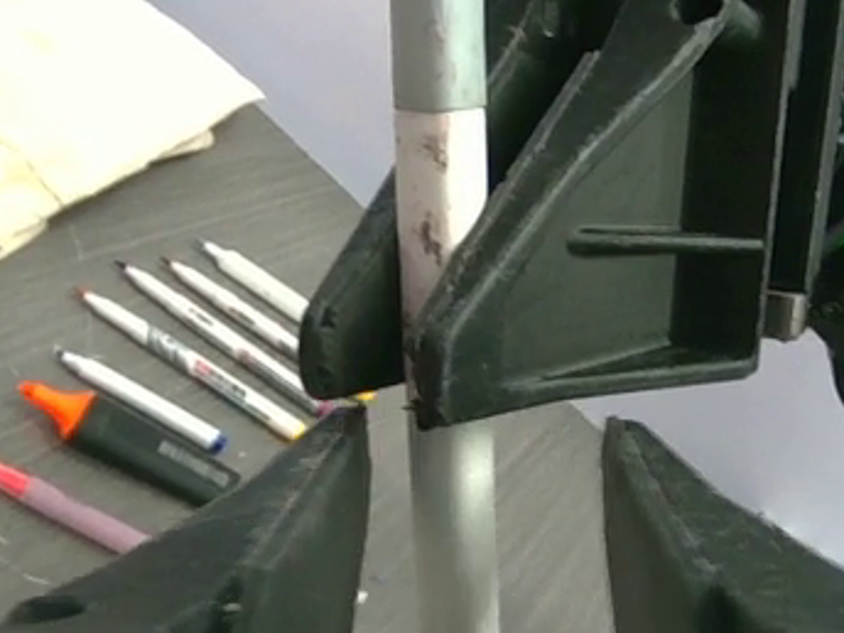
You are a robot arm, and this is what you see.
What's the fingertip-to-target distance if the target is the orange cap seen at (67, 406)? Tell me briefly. Around 12.1 in to the orange cap seen at (67, 406).
